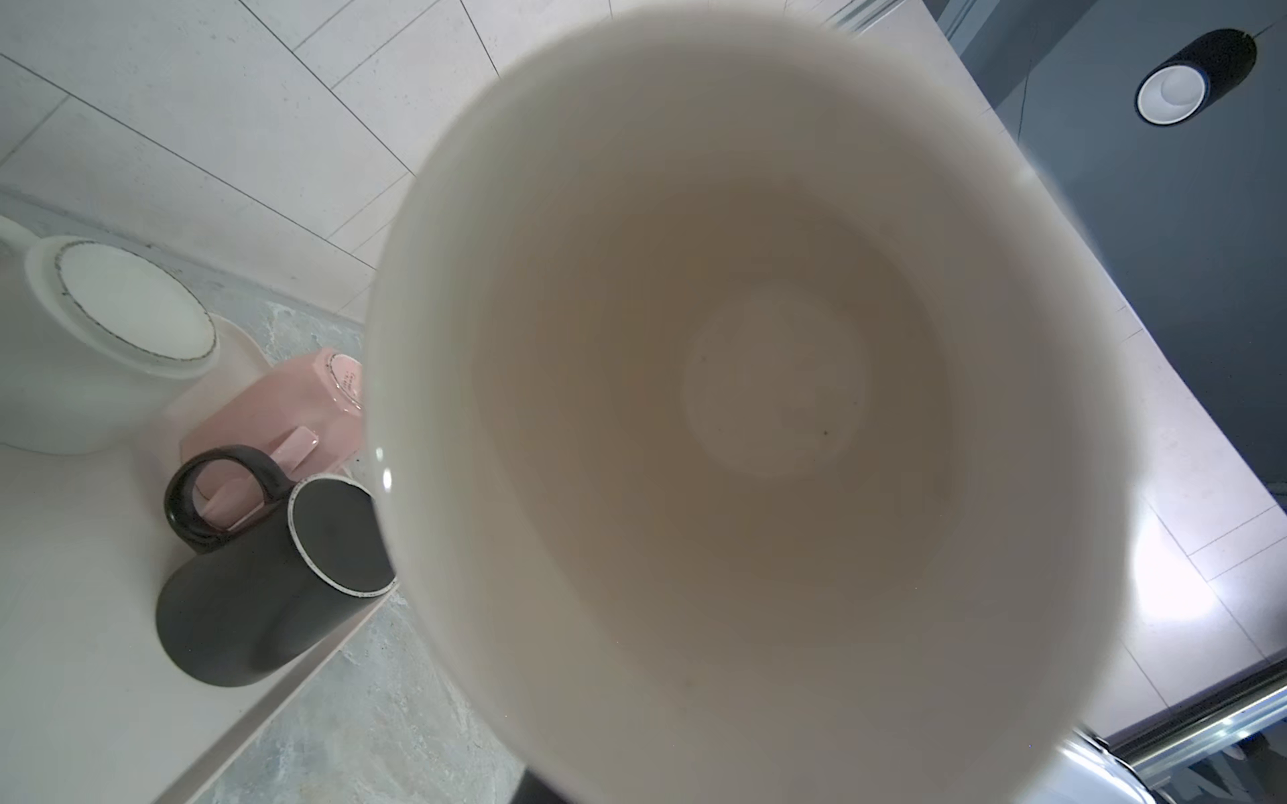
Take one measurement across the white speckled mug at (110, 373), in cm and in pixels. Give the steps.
Actual span ≈ 10.3 cm
Edge pixels: (110, 245), (110, 445)
Span in the image = 445 − 245 = 200 px
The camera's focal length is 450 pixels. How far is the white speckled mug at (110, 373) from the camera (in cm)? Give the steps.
Distance from the camera = focal length × actual span ÷ span in the image = 450 × 10.3 ÷ 200 = 23.2 cm
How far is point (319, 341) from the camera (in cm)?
51.1
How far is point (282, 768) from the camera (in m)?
0.26
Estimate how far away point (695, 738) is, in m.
0.06
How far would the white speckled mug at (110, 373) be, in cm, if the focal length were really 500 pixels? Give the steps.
Distance from the camera = focal length × actual span ÷ span in the image = 500 × 10.3 ÷ 200 = 25.8 cm
